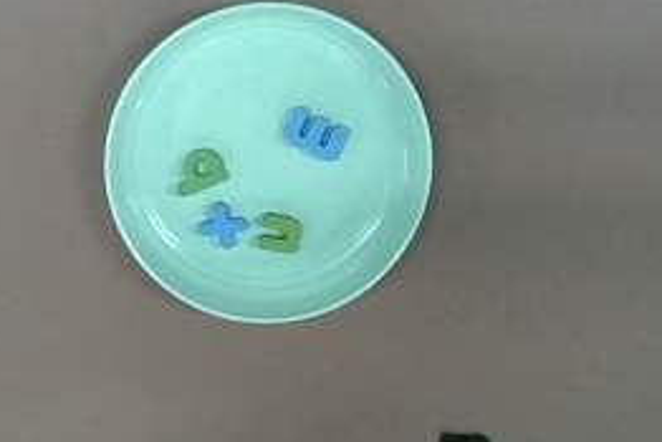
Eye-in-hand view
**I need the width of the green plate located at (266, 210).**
19.9 centimetres

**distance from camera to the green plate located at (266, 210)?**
62.4 centimetres

